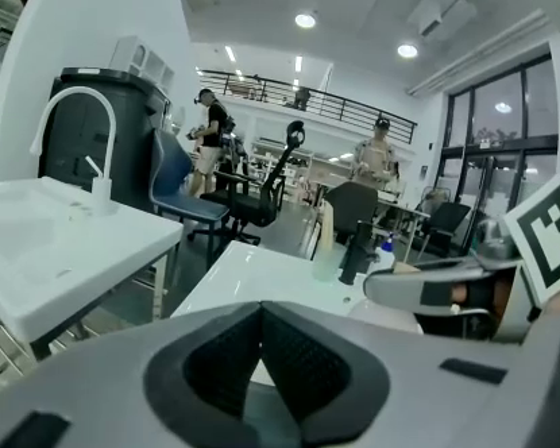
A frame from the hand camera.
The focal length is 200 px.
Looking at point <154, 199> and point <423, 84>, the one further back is point <423, 84>.
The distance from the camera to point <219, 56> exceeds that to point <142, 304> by 3.88 metres.
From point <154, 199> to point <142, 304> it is 0.55 metres.
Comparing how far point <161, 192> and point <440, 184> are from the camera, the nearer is point <161, 192>.
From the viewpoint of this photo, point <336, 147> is 5.68 metres away.
